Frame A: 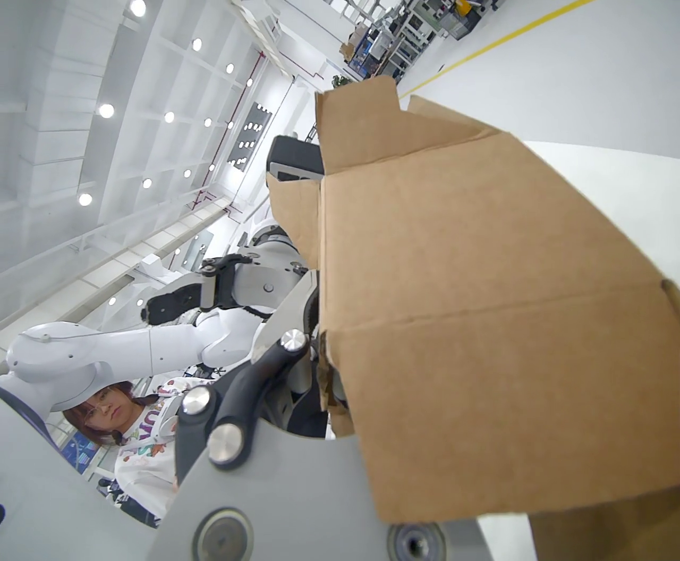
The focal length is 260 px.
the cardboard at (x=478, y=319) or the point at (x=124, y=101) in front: The cardboard at (x=478, y=319).
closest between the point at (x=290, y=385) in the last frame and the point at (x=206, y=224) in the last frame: The point at (x=290, y=385) in the last frame.
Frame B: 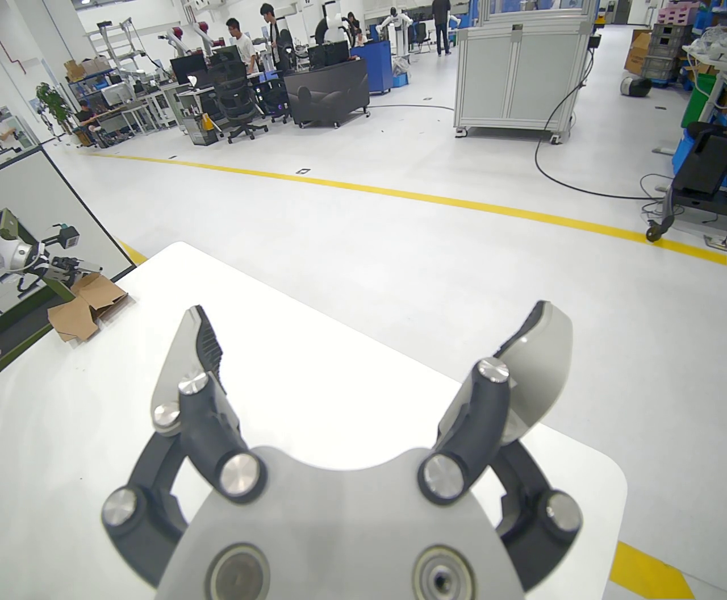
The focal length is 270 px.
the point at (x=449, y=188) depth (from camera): 196 cm.
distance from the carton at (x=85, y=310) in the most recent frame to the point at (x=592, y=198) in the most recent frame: 245 cm.
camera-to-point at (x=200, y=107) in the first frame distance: 536 cm.
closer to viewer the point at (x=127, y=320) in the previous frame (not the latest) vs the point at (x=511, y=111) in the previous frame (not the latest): The point at (x=511, y=111) in the previous frame (not the latest).
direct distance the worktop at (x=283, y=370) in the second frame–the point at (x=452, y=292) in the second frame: 103 cm.
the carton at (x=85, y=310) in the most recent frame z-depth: 57 cm.
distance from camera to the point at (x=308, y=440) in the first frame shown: 6 cm.
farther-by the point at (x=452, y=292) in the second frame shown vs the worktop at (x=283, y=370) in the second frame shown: 85 cm.
